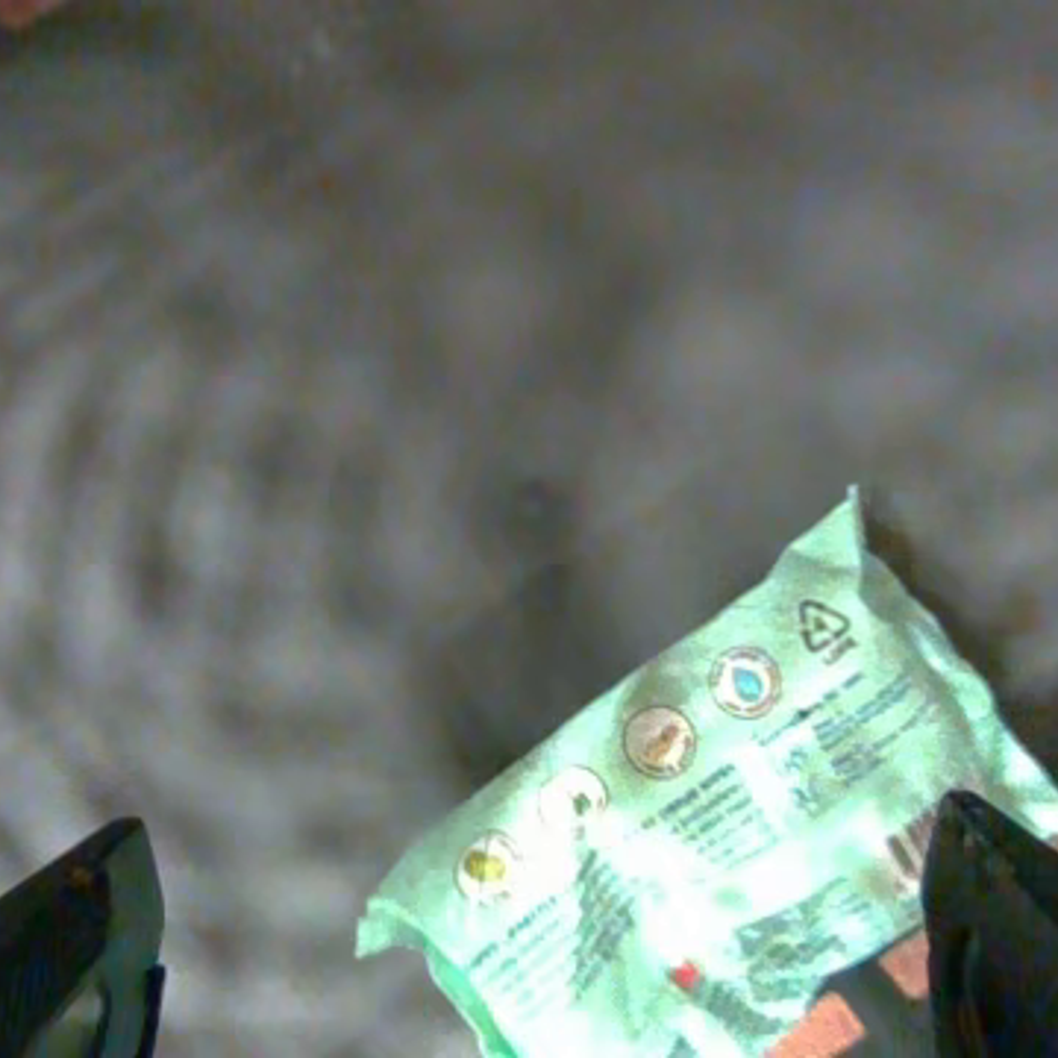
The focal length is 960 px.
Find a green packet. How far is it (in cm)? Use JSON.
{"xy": [677, 868], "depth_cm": 15.5}
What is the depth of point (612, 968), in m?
0.158
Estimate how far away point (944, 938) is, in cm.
7.8
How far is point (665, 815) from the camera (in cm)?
15.5
